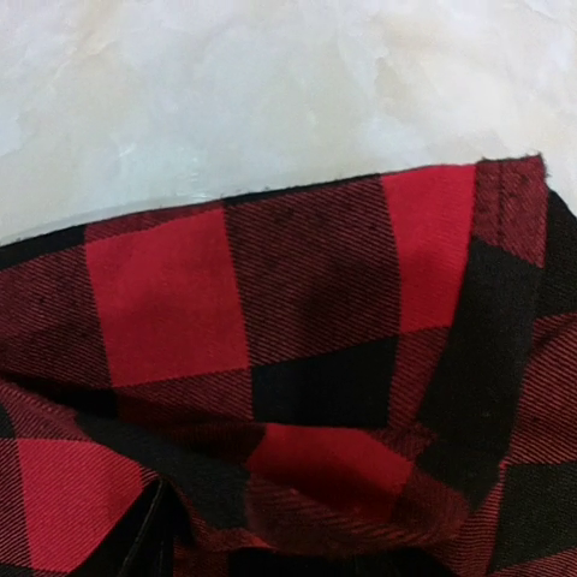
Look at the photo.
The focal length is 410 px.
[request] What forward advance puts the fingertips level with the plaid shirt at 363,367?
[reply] 0.011 meters.
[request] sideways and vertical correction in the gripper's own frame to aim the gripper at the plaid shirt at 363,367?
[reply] Right 0.024 meters, up 0.033 meters.
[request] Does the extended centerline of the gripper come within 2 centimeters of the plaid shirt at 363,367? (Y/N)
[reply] N.
